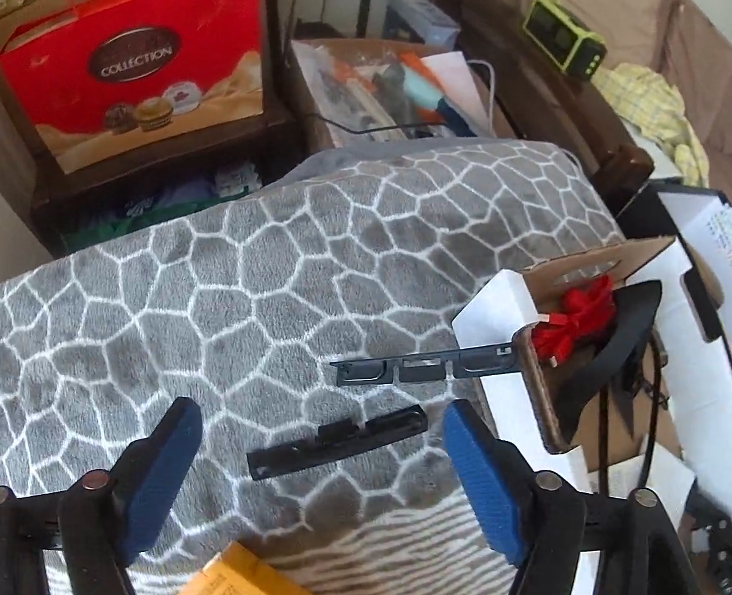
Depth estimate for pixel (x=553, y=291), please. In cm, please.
Its depth is about 20.6 cm.

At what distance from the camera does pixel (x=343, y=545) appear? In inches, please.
5.9 in.

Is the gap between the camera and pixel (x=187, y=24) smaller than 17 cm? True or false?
false

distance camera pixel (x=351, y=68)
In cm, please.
53.3 cm from the camera.

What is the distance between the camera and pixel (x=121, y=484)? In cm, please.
Roughly 6.1 cm from the viewpoint.

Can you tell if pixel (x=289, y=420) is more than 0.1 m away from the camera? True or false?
true

